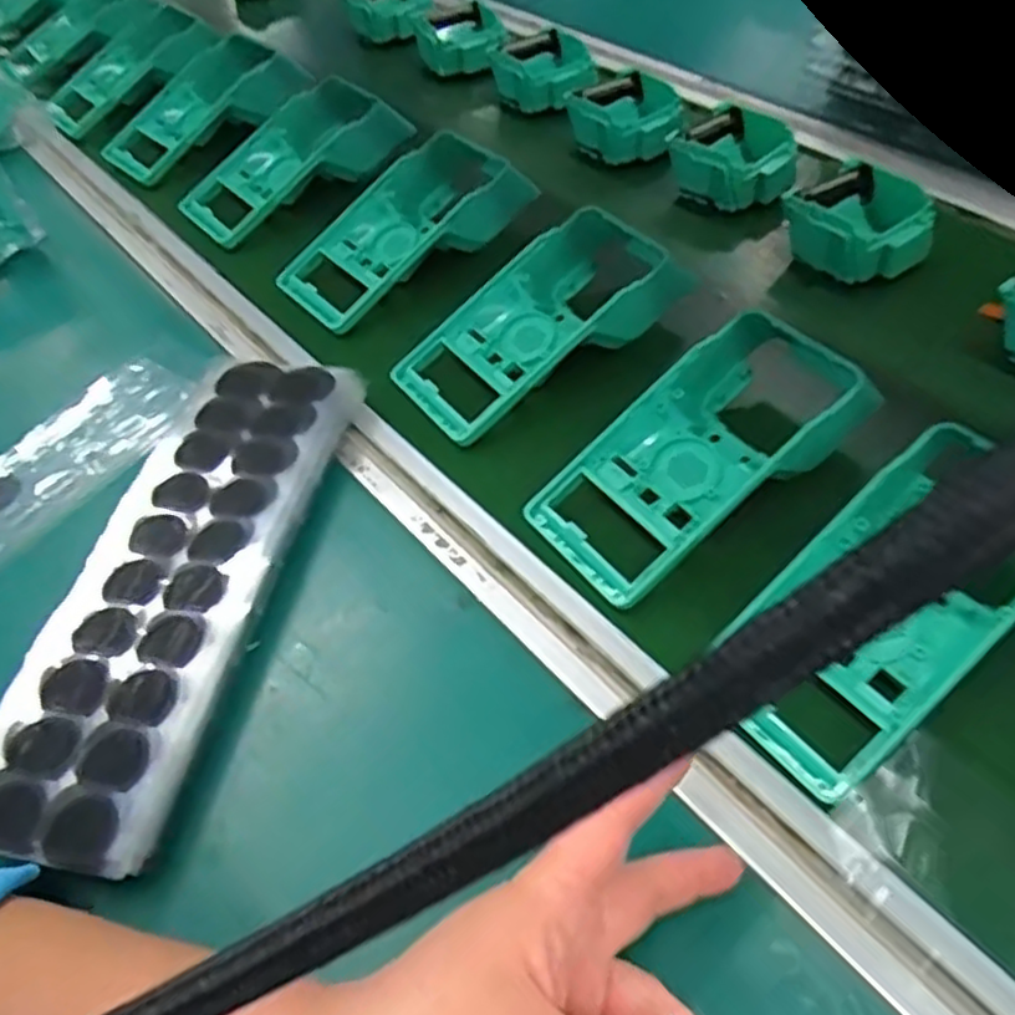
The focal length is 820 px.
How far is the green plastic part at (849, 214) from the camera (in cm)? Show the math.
Edge pixels: (783, 213), (935, 213)
Actual span ≈ 10.0 cm
Span in the image = 935 − 783 = 152 px
Depth = focal length × actual span ÷ span in the image = 820 × 10.0 ÷ 152 = 53.9 cm
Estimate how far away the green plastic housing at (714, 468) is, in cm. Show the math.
Edge pixels: (578, 573), (821, 343)
Actual span ≈ 17.4 cm
Span in the image = √((821 − 578)² + (573 − 343)²) = 335 px
Depth = focal length × actual span ÷ span in the image = 820 × 17.4 ÷ 335 = 42.6 cm
